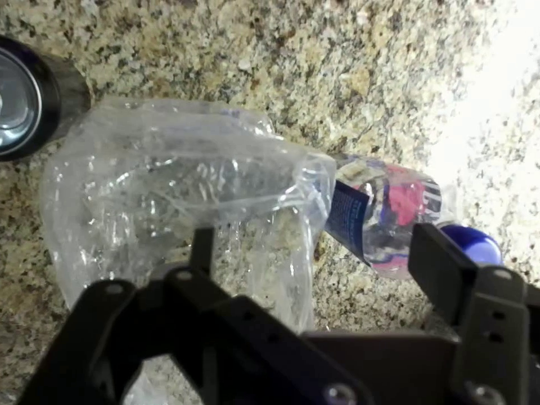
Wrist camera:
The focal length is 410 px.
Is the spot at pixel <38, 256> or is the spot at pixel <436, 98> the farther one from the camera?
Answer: the spot at pixel <436, 98>
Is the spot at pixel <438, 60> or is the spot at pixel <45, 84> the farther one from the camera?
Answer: the spot at pixel <438, 60>
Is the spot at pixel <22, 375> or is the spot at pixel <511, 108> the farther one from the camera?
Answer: the spot at pixel <511, 108>
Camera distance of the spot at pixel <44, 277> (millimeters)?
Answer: 333 mm
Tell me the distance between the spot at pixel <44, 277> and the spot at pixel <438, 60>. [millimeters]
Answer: 388 mm
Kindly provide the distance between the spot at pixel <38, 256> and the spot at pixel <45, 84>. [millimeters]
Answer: 182 mm
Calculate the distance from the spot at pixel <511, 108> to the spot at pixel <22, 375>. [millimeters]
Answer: 475 mm
